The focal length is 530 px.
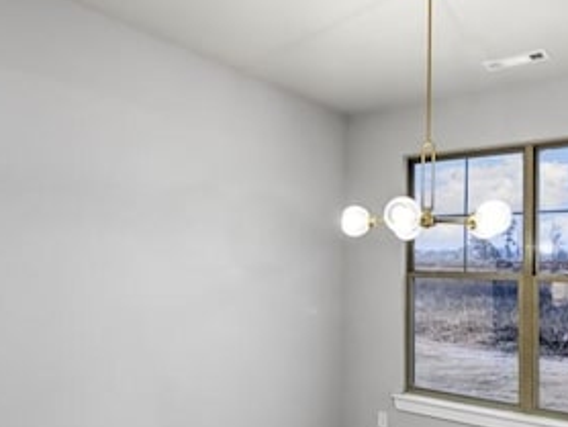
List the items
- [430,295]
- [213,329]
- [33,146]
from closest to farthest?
1. [33,146]
2. [213,329]
3. [430,295]

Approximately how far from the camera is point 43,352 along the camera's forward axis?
2.38 meters

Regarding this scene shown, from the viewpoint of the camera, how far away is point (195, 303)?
9.96 feet

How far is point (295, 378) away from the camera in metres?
3.66

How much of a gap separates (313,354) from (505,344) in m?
1.36

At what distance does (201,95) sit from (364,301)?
1.93 m

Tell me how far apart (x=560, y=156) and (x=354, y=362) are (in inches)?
82.0

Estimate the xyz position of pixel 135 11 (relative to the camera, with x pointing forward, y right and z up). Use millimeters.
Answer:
(2711, -670, 914)

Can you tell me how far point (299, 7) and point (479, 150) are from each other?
5.63 ft

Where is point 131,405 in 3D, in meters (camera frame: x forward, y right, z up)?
(2.67, -0.76, -0.98)

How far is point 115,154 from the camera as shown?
275 cm

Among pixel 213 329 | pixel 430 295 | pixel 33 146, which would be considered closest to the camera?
pixel 33 146

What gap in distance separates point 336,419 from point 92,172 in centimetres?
260

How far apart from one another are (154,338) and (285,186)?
1397 mm

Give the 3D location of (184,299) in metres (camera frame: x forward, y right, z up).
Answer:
(2.99, -0.53, -0.49)

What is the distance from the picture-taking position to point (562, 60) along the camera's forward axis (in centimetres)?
301

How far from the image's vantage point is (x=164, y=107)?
3.00 m

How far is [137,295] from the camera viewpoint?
9.06 feet

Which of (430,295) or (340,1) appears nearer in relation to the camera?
(340,1)

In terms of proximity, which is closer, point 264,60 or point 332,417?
point 264,60

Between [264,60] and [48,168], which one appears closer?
[48,168]

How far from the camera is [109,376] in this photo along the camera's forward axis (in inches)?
102

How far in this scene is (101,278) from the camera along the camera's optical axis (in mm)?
2622
